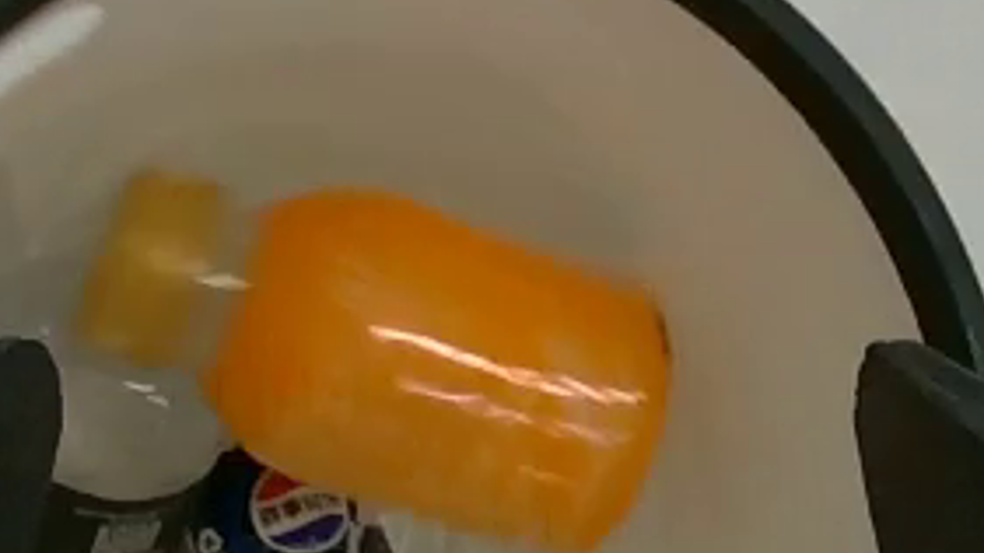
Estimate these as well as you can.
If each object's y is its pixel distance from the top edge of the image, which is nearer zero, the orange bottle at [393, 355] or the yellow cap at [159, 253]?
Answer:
The yellow cap.
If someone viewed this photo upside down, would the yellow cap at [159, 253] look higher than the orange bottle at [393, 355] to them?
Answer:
No.
